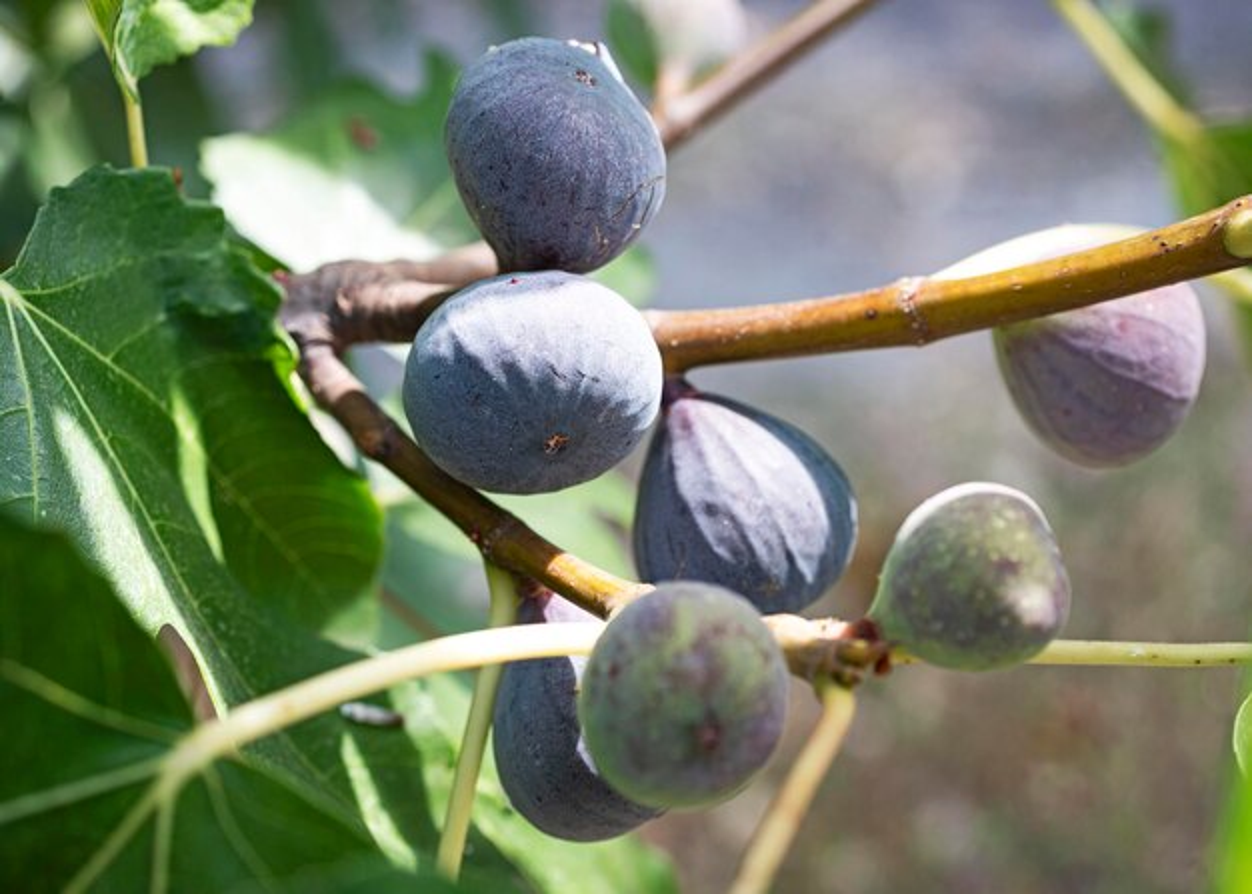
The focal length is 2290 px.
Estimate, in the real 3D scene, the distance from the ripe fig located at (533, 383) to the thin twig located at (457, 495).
The actual distance between the ripe fig located at (533, 383) and the thin twig located at (457, 495) is close to 1.4 in.

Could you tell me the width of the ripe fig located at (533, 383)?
The width across the ripe fig located at (533, 383) works out to 1.8 in.

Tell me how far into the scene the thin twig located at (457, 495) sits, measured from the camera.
Relative to the camera, the thin twig located at (457, 495) sits at a depth of 16.5 in.

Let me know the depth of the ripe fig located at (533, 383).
The depth of the ripe fig located at (533, 383) is 15.4 in.

